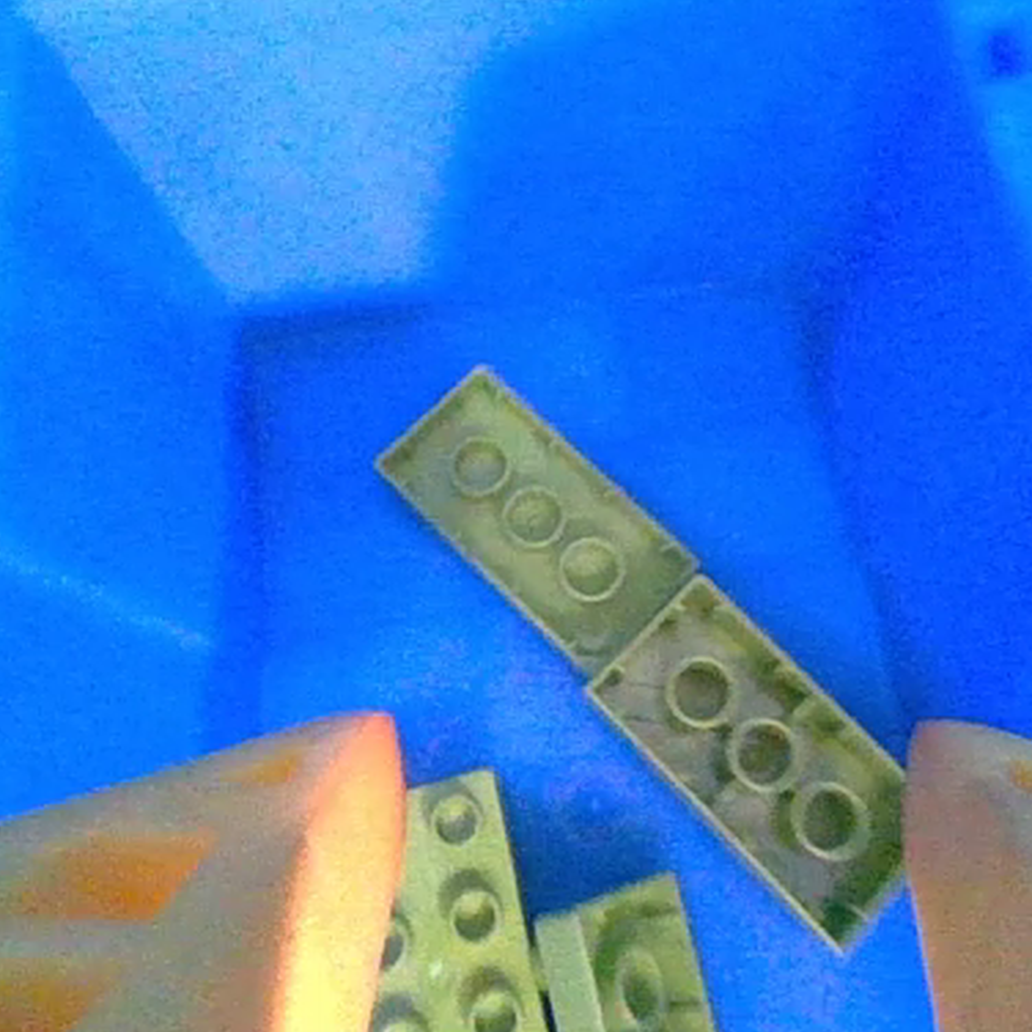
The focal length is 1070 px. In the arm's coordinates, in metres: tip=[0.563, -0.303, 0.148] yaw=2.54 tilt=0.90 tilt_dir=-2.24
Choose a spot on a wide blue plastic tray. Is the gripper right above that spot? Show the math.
Wide blue plastic tray: pixel (970, 229)
Spot straight below the gripper: (601, 824)
Gap right in the picture ~ 0.050 m
Gap up in the picture ~ 0.079 m
Picture right, in the arm's axes = (cos(yaw), sin(yaw)) = (cos(2.54), sin(2.54)) = (-0.824, 0.566)
Picture up, in the arm's axes = (-sin(yaw), cos(yaw)) = (-0.566, -0.824)
Move = gap right * picture right + gap up * picture up = 0.050 * (-0.824, 0.566) + 0.079 * (-0.566, -0.824) = (-0.086, -0.037) m
Goal = tip + move = (0.563, -0.303) + (-0.086, -0.037) = (0.477, -0.340) m
Length of the move = sqrt((-0.086)**2 + (-0.037)**2) = 0.094 m
Lined up (within 0.02 m)? 0.094 >= 0.02, so no
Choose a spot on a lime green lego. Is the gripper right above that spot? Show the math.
Lime green lego: pixel (616, 956)
Spot straight below the gripper: (601, 824)
Gap right in the picture ~ 0.003 m
Gap up in the picture ~ -0.021 m
Picture right, in the arm's axes = (cos(yaw), sin(yaw)) = (cos(2.54), sin(2.54)) = (-0.824, 0.566)
Picture up, in the arm's axes = (-sin(yaw), cos(yaw)) = (-0.566, -0.824)
Move = gap right * picture right + gap up * picture up = 0.003 * (-0.824, 0.566) + (-0.021) * (-0.566, -0.824) = (0.009, 0.019) m
Goal = tip + move = (0.563, -0.303) + (0.009, 0.019) = (0.572, -0.284) m
Length of the move = sqrt(0.009**2 + 0.019**2) = 0.021 m
Lined up (within 0.02 m)? 0.021 >= 0.02, so no
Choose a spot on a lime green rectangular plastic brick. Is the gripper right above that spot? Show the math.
Lime green rectangular plastic brick: pixel (725, 714)
Spot straight below the gripper: (601, 824)
Gap right in the picture ~ 0.022 m
Gap up in the picture ~ 0.019 m
Picture right, in the arm's axes = (cos(yaw), sin(yaw)) = (cos(2.54), sin(2.54)) = (-0.824, 0.566)
Picture up, in the arm's axes = (-sin(yaw), cos(yaw)) = (-0.566, -0.824)
Move = gap right * picture right + gap up * picture up = 0.022 * (-0.824, 0.566) + 0.019 * (-0.566, -0.824) = (-0.029, -0.003) m
Goal = tip + move = (0.563, -0.303) + (-0.029, -0.003) = (0.534, -0.306) m
Length of the move = sqrt((-0.029)**2 + (-0.003)**2) = 0.029 m
Lined up (within 0.02 m)? 0.029 >= 0.02, so no
